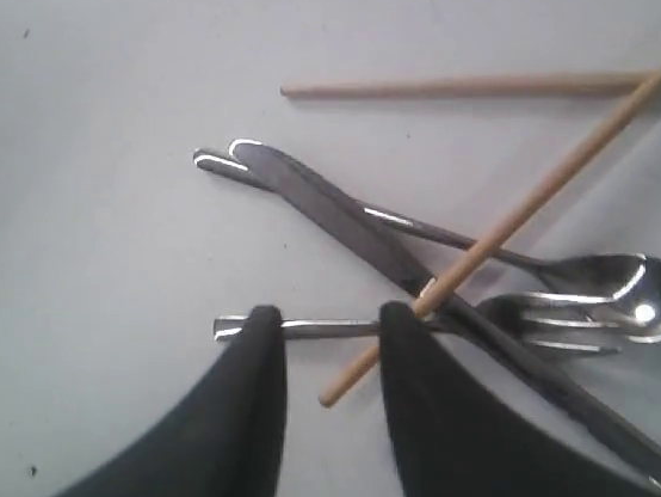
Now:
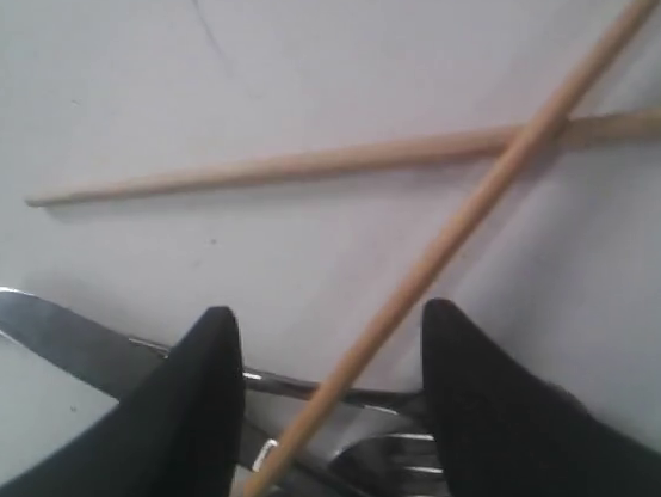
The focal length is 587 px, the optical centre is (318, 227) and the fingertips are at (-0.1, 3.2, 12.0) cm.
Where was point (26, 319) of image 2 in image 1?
[269, 165]
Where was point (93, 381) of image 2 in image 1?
[313, 218]
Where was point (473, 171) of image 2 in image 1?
[611, 107]
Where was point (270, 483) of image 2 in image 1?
[429, 308]
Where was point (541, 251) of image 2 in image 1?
[654, 171]
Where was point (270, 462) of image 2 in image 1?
[431, 293]
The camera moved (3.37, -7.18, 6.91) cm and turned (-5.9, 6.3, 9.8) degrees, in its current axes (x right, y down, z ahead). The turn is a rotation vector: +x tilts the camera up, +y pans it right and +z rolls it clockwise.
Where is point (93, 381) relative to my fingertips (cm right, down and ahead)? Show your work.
Same point in image 1: (313, 218)
Lens distortion: small
Without the rotation = (313, 218) rotated by (5.9, -6.3, -9.8) degrees = (241, 164)
Parallax in y = 164 - 381 = -217 px
Pixels from centre = 164 - 227 = -63 px
Depth = (focal length · move down - pixels from centre · move ahead) / parallax = (587 · (-7.18) - (-63) · 6.91) / (-217) = (-4214.66 - (-435.33)) / (-217) = -3779.33 / (-217) = 17.4 cm
Right of the camera = (x - centre x) · depth / focal length = (93 - 318) · 17.4 / 587 = -6.7 cm
Down from the camera = (y - centre y) · depth / focal length = (381 - 227) · 17.4 / 587 = 4.6 cm
From the fingertips = (right, down, depth) - fingertips = (-6.7, 4.6, 17.4) - (-0.1, 3.2, 12.0) = (-6.6, 1.4, 5.4) cm
Is that point where the fingertips would close? no
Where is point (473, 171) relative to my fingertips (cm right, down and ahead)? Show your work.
Same point in image 1: (611, 107)
Lens distortion: small
Without the rotation = (611, 107) rotated by (5.9, -6.3, -9.8) degrees = (513, 7)
Parallax in y = 7 - 171 = -164 px
Pixels from centre = 7 - 227 = -220 px
Depth = (focal length · move down - pixels from centre · move ahead) / parallax = (587 · (-7.18) - (-220) · 6.91) / (-164) = (-4214.66 - (-1520.2)) / (-164) = -2694.46 / (-164) = 16.4 cm
Right of the camera = (x - centre x) · depth / focal length = (473 - 318) · 16.4 / 587 = 4.3 cm
Down from the camera = (y - centre y) · depth / focal length = (171 - 227) · 16.4 / 587 = -1.6 cm
From the fingertips = (right, down, depth) - fingertips = (4.3, -1.6, 16.4) - (-0.1, 3.2, 12.0) = (4.4, -4.8, 4.4) cm
Is that point where the fingertips would close? no
